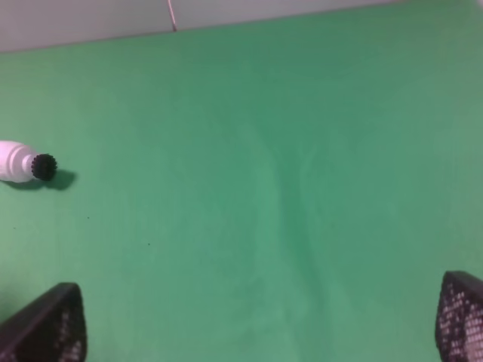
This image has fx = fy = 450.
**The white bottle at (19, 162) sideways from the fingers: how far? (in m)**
Left 0.221 m

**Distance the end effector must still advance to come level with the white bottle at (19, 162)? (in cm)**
32.8 cm

